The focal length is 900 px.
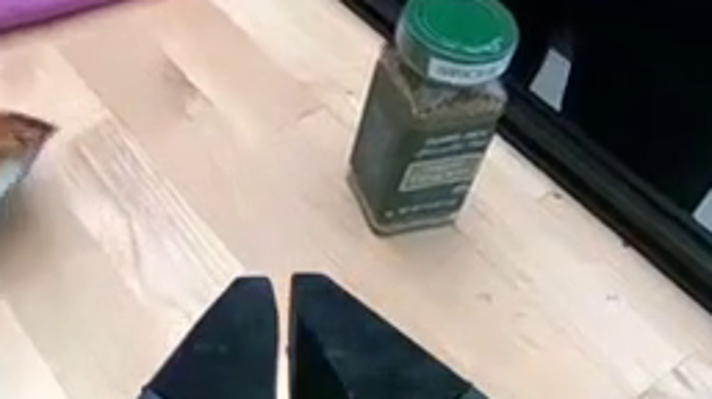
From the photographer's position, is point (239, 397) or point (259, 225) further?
point (259, 225)

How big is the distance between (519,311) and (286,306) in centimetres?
10.5

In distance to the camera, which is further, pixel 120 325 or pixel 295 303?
pixel 120 325

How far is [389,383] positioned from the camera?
77mm

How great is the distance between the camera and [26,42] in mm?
457

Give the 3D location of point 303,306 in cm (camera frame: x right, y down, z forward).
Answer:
(-0.6, 1.1, 9.4)

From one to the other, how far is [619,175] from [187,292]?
0.693ft

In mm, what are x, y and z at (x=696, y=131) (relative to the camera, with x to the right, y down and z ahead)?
(266, -56, 775)

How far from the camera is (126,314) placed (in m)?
0.36

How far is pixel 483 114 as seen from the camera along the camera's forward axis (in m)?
0.37

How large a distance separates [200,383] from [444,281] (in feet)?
1.11

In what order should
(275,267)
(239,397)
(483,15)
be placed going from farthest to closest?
(275,267), (483,15), (239,397)

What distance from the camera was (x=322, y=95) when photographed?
47.0 cm

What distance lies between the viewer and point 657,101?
0.75 metres

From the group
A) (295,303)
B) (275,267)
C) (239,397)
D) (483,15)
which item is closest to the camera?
(239,397)

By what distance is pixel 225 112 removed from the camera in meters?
0.45

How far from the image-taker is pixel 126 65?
460 mm

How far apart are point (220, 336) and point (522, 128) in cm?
39.4

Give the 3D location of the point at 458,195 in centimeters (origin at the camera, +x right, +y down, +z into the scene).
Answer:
(4.3, -0.2, 41.0)

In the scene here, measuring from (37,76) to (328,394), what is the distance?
403mm

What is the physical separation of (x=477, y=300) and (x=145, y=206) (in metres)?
0.15

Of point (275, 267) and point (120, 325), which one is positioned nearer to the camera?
point (120, 325)

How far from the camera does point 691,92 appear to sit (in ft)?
2.41
